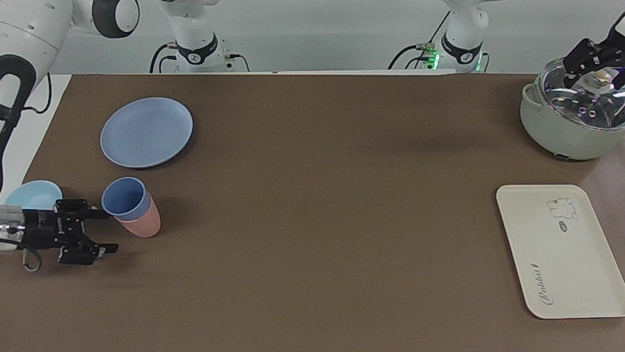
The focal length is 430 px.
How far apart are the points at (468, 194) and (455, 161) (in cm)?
9.7
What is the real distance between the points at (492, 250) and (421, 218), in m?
0.166
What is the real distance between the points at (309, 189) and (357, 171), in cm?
12.8
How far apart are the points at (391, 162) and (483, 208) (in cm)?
24.1
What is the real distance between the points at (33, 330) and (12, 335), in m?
0.038
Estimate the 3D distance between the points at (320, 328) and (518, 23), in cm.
164.5
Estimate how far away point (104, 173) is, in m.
1.037
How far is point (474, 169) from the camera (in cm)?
106.2
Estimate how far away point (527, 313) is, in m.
0.855
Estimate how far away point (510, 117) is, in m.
1.158
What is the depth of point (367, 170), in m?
1.059
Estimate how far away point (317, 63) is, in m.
2.038
